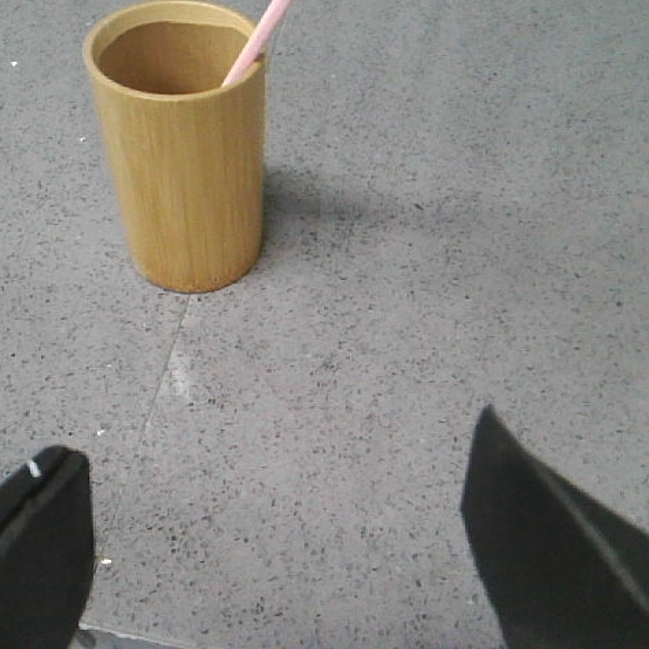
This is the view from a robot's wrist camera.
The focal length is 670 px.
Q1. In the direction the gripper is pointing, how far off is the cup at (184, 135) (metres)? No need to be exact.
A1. 0.21

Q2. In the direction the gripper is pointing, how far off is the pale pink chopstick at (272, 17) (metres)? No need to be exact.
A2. 0.21

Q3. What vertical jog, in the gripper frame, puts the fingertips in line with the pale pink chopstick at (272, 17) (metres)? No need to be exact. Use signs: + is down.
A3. -0.08

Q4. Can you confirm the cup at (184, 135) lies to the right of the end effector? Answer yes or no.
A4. no

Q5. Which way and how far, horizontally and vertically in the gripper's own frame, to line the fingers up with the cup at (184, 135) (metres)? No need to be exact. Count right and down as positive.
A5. [-0.04, -0.04]

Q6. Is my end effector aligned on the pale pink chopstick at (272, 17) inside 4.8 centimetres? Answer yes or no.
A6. no

